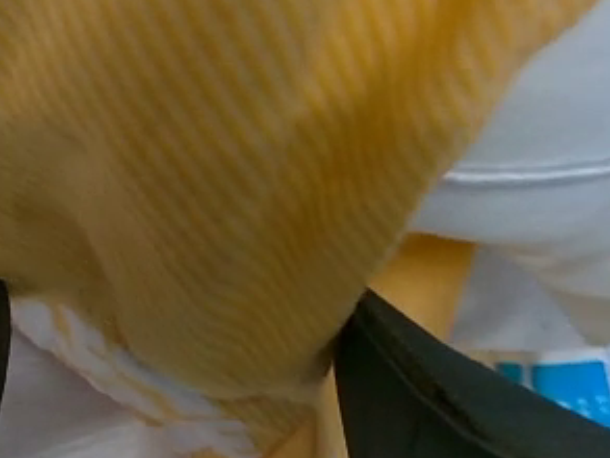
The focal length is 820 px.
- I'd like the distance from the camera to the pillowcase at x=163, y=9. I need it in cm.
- About 8.6 cm
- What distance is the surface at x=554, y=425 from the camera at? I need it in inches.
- About 3.5 in
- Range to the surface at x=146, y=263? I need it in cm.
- About 11.6 cm
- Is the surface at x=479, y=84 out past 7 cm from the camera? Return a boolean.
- True
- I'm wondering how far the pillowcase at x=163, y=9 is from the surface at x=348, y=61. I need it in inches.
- About 0.9 in
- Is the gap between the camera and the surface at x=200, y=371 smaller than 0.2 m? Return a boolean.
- True
